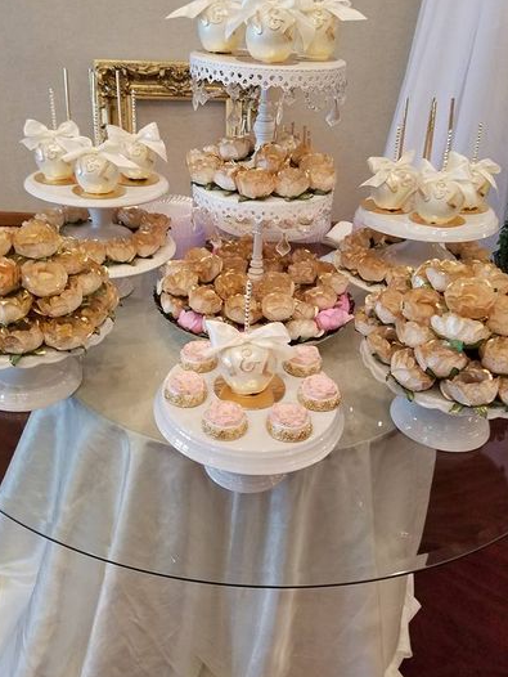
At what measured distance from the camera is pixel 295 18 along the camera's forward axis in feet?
3.45

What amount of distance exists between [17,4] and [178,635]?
2.43m

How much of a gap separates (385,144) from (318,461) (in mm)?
2158

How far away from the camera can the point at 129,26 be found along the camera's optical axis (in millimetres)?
2475

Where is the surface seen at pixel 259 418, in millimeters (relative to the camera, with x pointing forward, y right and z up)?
(944, 8, -121)

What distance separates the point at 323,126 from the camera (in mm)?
2726

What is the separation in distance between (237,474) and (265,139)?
675mm

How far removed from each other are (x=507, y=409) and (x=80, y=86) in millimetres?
2332

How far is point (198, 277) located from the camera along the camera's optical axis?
126cm

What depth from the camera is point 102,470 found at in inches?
41.7

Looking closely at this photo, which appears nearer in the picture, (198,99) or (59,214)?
(198,99)

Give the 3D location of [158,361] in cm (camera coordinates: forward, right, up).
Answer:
(120, -18, -4)

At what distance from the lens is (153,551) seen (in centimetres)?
94

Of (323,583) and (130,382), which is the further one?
(130,382)

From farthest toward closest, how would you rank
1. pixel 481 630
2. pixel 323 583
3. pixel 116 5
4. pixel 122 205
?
pixel 116 5
pixel 481 630
pixel 122 205
pixel 323 583

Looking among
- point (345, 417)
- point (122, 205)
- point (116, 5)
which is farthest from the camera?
point (116, 5)

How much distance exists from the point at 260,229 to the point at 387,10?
5.57 ft

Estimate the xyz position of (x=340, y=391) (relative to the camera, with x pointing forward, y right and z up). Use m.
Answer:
(1.10, 0.15, -0.09)

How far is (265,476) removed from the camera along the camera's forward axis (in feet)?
3.15

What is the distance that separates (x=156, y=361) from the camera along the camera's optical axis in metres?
1.20

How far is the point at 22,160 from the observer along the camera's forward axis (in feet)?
9.30

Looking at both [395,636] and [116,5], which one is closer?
[395,636]

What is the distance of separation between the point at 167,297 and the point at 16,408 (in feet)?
1.17
